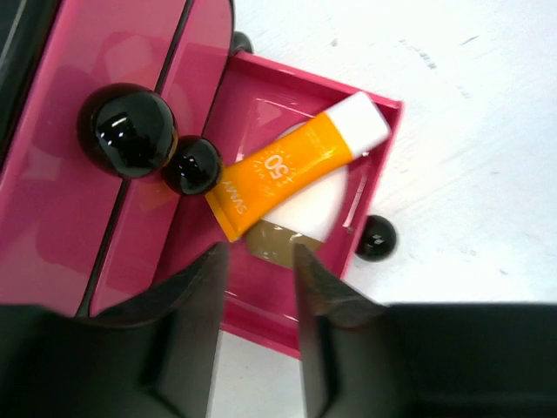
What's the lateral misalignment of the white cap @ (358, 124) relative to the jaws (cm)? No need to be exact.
6 cm right
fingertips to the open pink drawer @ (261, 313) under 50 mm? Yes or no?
no
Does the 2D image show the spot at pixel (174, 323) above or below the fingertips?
below
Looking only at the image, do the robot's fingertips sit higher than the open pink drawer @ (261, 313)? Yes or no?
yes
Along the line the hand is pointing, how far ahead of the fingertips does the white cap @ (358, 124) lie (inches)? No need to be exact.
3 in
